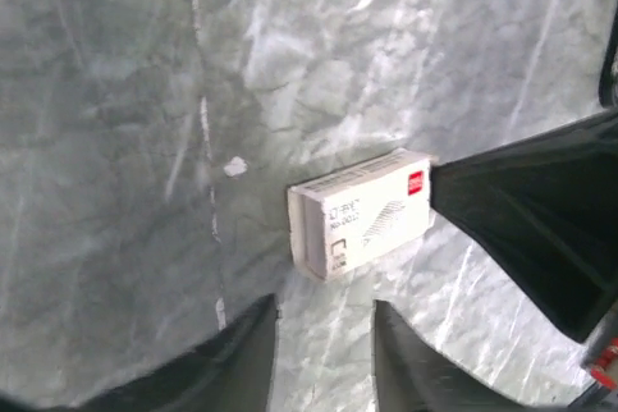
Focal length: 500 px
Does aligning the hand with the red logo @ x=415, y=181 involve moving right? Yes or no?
Yes
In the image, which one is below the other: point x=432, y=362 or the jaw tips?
Point x=432, y=362
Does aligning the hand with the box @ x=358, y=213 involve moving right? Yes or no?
Yes
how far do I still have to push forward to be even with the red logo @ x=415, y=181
5.3 centimetres
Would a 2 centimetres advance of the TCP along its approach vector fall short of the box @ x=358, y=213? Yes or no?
Yes
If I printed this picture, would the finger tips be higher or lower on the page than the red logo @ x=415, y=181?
Lower
